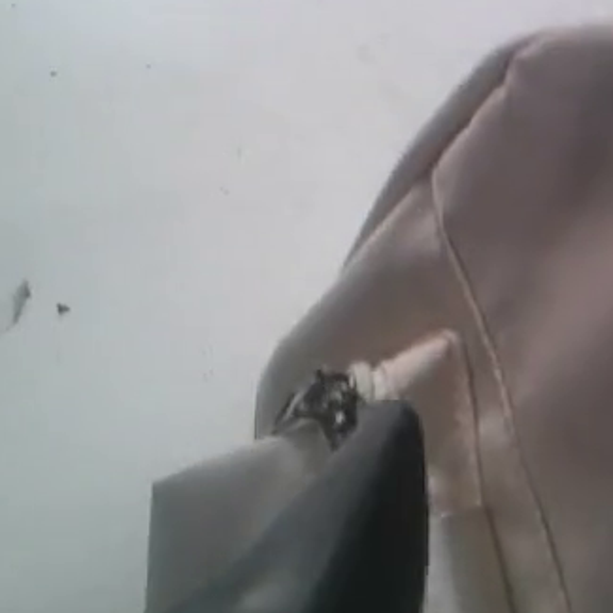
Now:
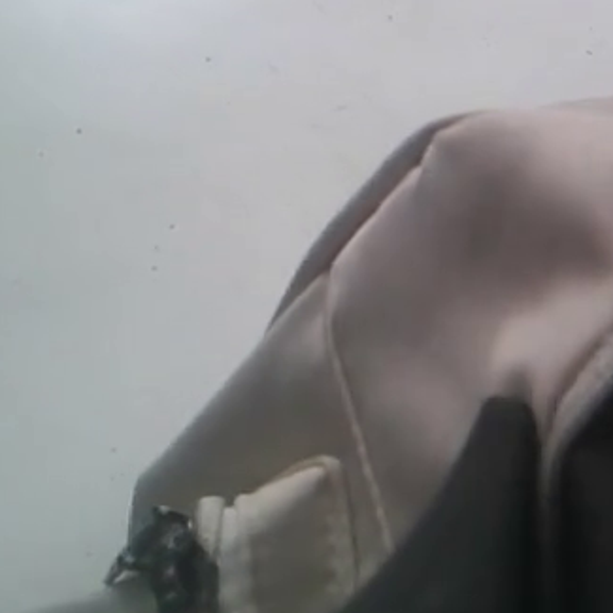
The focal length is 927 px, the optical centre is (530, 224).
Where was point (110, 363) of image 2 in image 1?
[196, 273]
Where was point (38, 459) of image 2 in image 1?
[143, 357]
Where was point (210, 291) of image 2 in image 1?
[277, 208]
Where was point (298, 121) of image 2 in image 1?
[342, 50]
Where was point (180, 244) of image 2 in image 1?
[246, 167]
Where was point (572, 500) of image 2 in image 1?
on the gripper
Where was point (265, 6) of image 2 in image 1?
out of view
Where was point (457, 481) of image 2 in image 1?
on the gripper
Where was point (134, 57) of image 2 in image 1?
out of view
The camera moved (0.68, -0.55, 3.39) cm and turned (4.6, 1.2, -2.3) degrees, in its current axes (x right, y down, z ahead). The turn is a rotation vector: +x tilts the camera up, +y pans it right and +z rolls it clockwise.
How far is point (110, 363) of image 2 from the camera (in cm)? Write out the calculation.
Same point in image 1: (196, 273)
Lens distortion: small
Corrected for the turn = (196, 273) rotated by (-4.6, -1.2, 2.3) degrees = (168, 335)
Disparity in x = 168 - 110 = 58 px
Pixels from centre = 168 - 530 = -362 px
Depth = (focal length * move right - pixels from centre * move ahead) / disparity = (927 * 0.68 - (-362) * 3.39) / 58 = (630.36 - (-1227.18)) / 58 = 1857.54 / 58 = 32.0 cm
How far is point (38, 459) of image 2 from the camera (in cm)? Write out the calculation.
Same point in image 1: (143, 357)
Lens distortion: too large to triangulate
Depth: about 30.3 cm
